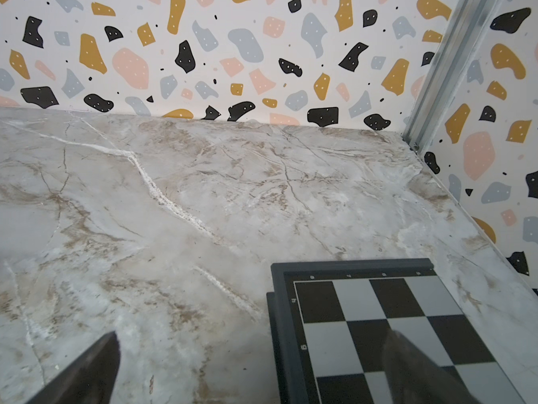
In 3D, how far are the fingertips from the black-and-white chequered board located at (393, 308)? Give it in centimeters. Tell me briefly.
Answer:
Looks like 12.2 cm.
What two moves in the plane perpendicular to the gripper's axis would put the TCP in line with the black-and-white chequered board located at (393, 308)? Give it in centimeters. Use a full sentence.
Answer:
Move the gripper 9.0 cm to the right and 5.2 cm down.
